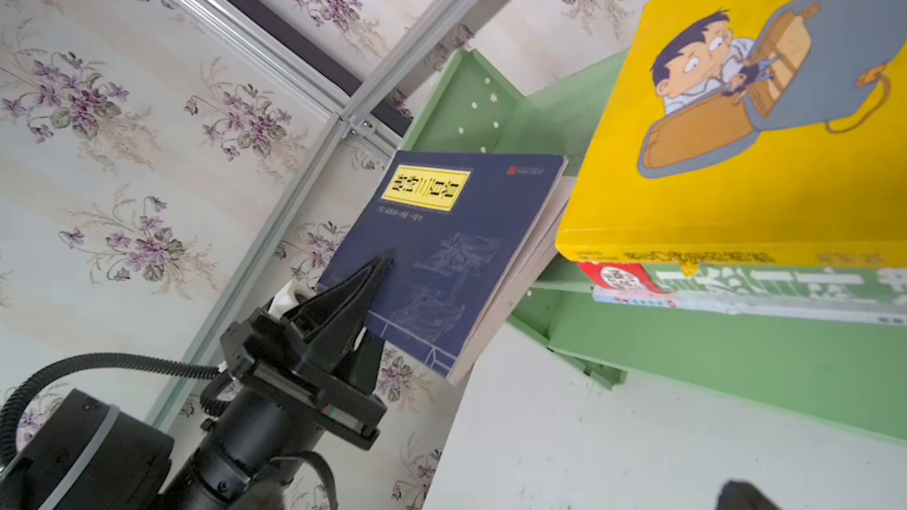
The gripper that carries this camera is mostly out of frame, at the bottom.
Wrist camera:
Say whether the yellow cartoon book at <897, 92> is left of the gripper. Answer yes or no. no
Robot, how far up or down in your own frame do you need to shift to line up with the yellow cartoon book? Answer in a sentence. In the wrist view, the vertical jog that puts the tool tip in line with the yellow cartoon book is 0.060 metres up.
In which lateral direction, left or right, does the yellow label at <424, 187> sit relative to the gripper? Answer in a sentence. To grasp the yellow label at <424, 187>, the jaws have to slide left.
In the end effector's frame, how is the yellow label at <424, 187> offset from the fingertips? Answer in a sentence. Measured from the fingertips in the gripper frame, the yellow label at <424, 187> lies 0.053 metres left, 0.043 metres down and 0.266 metres forward.
